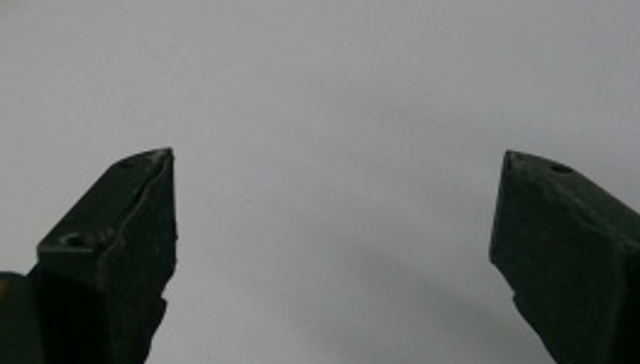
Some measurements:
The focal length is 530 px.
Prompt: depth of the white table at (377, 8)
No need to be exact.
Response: 246mm

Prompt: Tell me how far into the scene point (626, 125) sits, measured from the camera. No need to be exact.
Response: 185mm

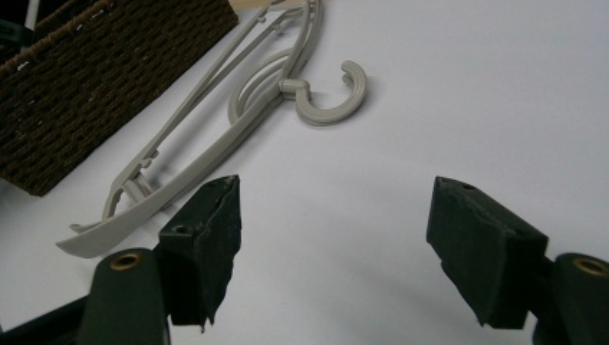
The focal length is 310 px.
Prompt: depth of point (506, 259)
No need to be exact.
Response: 67mm

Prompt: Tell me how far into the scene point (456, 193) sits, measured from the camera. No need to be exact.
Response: 87mm

